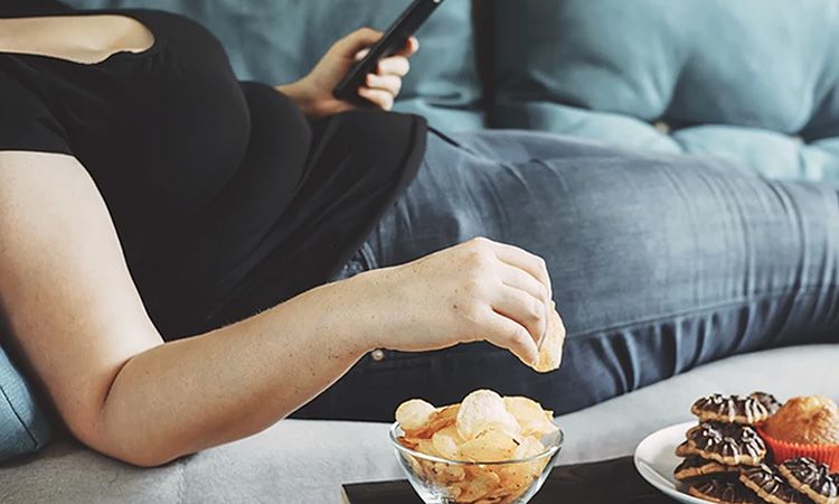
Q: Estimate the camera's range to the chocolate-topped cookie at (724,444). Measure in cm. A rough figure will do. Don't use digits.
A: One hundred twenty-nine centimetres.
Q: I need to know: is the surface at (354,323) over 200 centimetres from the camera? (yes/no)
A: No.
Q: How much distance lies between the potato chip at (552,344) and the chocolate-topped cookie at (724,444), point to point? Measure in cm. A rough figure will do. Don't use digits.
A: Fifteen centimetres.
